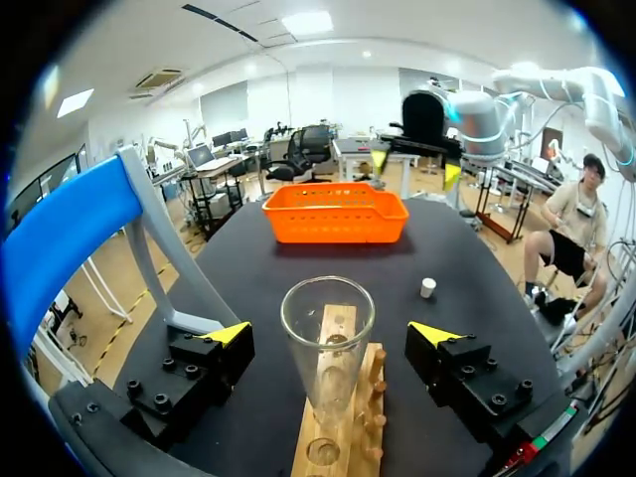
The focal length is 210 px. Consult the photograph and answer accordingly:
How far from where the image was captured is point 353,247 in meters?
0.43

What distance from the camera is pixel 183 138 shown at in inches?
157.71

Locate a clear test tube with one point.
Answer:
(327,348)

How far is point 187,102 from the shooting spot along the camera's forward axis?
3.75 m

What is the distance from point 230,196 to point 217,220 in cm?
34.4

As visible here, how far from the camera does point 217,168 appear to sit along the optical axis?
163.9cm

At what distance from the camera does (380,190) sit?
84.38 inches

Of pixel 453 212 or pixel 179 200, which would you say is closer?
pixel 453 212

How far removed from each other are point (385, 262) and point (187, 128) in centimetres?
309.0

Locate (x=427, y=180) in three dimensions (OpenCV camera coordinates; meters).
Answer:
(1.794, -1.233, 3.372)

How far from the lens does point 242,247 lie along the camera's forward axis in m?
0.45

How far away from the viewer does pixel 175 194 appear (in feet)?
12.48

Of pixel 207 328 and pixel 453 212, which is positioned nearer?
pixel 207 328

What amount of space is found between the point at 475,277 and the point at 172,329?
545mm

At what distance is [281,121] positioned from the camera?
447.9 centimetres

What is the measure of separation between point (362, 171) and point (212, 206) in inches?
97.64

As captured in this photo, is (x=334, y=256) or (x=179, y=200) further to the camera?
(x=179, y=200)

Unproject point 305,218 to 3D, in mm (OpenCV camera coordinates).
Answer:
(-44, -59, 404)
